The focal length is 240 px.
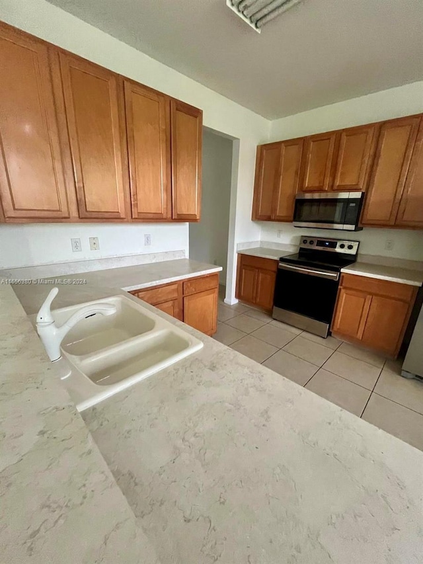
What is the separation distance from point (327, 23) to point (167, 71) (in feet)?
4.49

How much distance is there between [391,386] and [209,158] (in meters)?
4.14

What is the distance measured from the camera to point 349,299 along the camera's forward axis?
256 cm

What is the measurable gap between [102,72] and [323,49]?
1739mm

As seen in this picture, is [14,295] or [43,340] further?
[14,295]

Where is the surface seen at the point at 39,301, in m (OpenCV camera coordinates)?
(-0.99, 0.11, 1.35)

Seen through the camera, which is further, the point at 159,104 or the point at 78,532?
the point at 159,104

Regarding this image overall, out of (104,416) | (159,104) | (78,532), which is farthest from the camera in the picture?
(159,104)

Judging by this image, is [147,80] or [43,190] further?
[147,80]

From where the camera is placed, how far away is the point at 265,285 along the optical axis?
10.8 feet

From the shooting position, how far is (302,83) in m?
2.43

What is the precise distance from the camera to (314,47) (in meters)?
1.89

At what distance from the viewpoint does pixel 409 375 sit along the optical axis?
7.04 feet

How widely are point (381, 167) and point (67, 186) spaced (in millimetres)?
2829

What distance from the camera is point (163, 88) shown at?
2.23 metres

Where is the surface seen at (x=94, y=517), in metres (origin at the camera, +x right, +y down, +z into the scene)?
(-0.17, 0.33, 0.33)

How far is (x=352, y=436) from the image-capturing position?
0.59 metres

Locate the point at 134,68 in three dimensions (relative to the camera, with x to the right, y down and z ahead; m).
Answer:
(-0.66, -1.82, 2.01)

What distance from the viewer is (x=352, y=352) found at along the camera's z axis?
100.0 inches

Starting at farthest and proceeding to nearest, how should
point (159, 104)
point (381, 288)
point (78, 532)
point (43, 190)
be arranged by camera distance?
point (381, 288) → point (159, 104) → point (43, 190) → point (78, 532)

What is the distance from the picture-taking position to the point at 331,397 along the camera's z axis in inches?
75.2

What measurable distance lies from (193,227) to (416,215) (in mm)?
3542

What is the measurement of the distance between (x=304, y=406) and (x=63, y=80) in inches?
81.7
